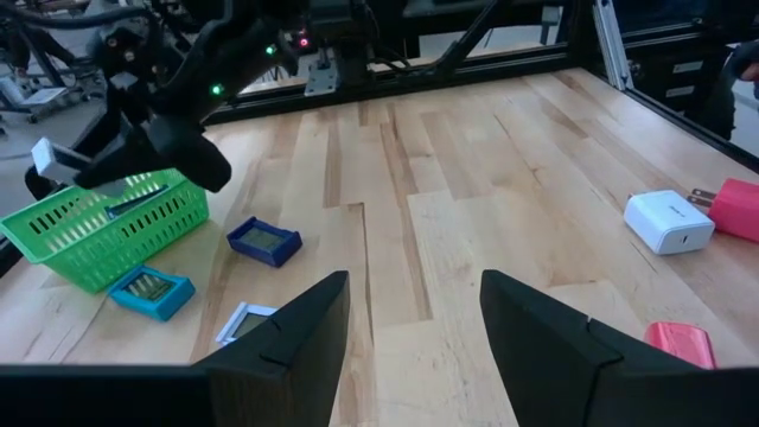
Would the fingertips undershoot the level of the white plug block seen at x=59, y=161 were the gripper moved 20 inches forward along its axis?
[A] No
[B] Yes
A
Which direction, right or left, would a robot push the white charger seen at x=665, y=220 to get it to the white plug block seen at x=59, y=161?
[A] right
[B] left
B
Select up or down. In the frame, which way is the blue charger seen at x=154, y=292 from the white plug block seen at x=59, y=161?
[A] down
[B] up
A
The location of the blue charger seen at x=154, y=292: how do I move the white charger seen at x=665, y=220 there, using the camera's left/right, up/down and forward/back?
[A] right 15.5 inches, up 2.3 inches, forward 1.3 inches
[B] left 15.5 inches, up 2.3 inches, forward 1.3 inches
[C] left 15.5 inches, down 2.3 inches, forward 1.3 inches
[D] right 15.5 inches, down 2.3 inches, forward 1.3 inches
C
